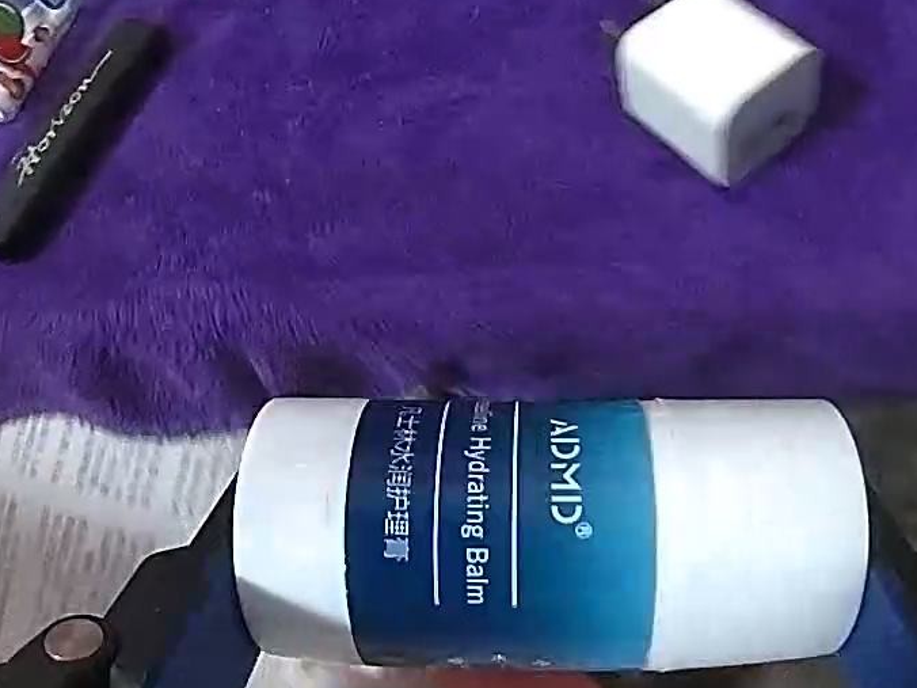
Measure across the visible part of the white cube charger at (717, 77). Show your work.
Physical size ≈ 3.8 cm
Opposite edges: (644, 19), (793, 139)
Size in pixels = √((793 − 644)² + (139 − 19)²) = 191 px
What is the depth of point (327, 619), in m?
0.089
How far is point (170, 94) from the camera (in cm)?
20.9
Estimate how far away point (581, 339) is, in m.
0.124
